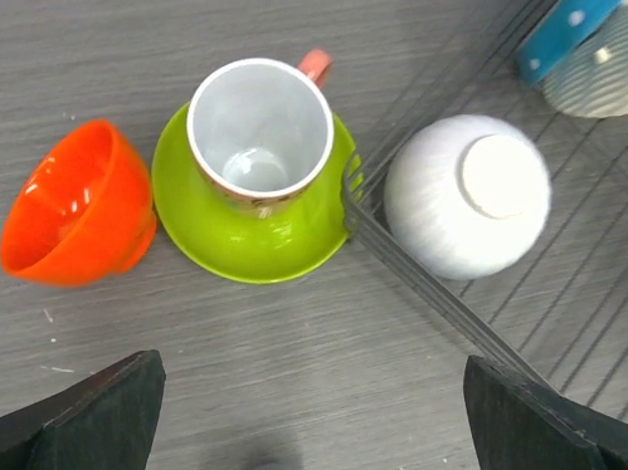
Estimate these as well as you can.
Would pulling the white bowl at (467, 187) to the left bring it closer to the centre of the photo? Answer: yes
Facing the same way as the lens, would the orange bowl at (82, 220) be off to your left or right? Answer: left
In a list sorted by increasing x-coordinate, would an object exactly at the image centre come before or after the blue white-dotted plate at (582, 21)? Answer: before
